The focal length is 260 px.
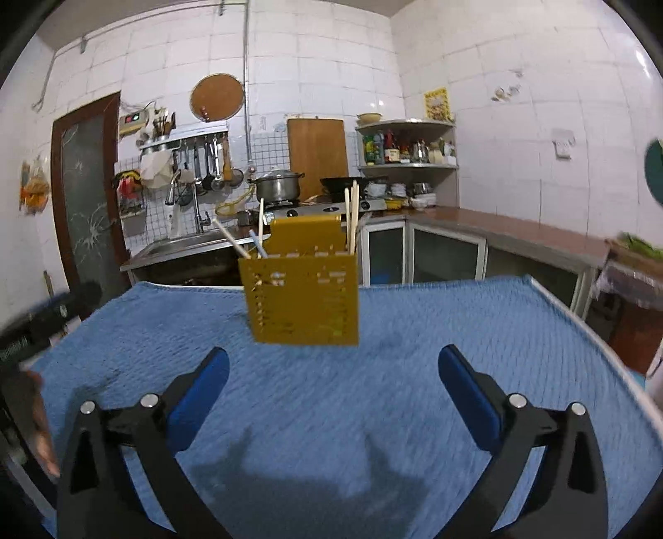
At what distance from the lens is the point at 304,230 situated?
0.369 metres

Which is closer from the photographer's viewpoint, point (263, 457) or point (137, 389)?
point (263, 457)

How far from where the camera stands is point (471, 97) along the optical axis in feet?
4.076

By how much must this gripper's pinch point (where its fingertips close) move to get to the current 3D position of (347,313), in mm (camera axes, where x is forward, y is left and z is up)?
(195, -18, -16)

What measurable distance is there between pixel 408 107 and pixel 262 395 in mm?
2322

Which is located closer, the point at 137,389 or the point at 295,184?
the point at 137,389

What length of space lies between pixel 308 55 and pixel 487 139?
1417 mm

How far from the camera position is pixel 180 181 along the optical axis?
1.149m

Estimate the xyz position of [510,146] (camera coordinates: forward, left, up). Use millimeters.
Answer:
(1144, -1094, 771)

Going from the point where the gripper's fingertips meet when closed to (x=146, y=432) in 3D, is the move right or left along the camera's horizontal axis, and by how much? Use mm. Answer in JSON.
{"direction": "left", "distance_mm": 54}

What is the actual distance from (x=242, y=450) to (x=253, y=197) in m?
1.593

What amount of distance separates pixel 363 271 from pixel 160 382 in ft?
4.039

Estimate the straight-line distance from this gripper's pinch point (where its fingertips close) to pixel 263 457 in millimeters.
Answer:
153

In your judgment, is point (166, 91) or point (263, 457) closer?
point (263, 457)

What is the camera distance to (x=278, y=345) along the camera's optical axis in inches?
13.61

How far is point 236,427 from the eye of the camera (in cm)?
21.0

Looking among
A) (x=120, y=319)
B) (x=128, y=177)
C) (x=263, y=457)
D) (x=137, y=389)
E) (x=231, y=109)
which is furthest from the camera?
(x=231, y=109)

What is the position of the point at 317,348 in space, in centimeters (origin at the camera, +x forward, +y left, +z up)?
(33.8, 2.0, -10.3)

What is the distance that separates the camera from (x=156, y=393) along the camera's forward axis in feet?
0.790

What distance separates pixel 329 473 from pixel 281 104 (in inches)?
74.04

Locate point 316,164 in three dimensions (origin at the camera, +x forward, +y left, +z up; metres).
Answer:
(1.666, 0.111, 0.752)

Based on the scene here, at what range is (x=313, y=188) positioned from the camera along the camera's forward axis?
1.706 meters

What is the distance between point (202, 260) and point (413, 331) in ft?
3.445

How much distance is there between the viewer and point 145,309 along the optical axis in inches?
17.86

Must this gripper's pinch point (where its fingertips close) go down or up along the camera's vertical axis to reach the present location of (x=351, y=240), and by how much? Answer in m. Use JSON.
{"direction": "up", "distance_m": 0.080}

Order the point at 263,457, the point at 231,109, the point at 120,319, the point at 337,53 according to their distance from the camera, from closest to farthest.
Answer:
the point at 263,457 < the point at 120,319 < the point at 231,109 < the point at 337,53

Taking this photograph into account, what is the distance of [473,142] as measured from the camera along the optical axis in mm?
1384
